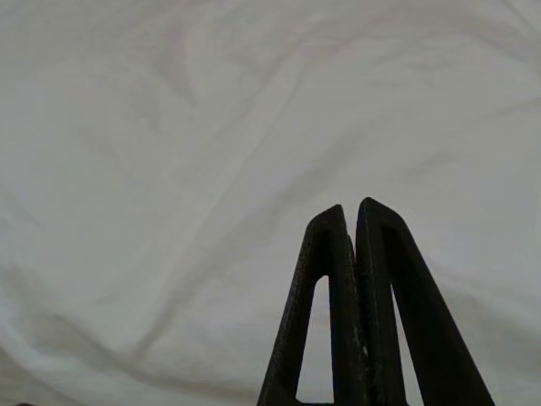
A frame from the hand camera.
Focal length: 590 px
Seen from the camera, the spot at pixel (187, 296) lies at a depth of 37.8 cm.
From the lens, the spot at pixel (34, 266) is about 39.8 cm away.
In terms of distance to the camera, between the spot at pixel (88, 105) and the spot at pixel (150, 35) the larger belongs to the spot at pixel (150, 35).
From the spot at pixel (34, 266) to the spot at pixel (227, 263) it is 13.0 cm.
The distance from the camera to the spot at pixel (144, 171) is 42.0 cm.
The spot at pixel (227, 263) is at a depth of 38.6 cm.
